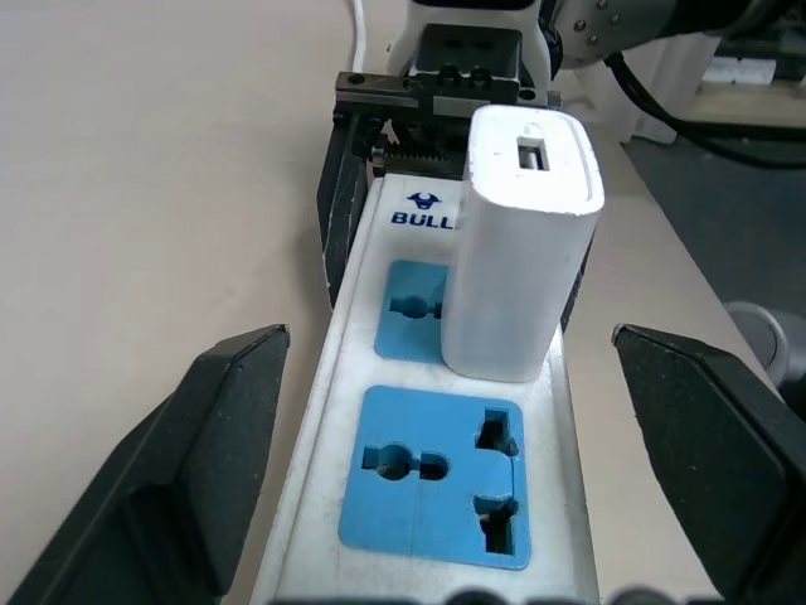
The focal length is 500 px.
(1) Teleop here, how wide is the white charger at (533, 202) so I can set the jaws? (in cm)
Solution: 2.2 cm
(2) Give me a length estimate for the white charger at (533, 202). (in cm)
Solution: 5.6 cm
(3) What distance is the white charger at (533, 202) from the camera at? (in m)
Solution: 0.081 m
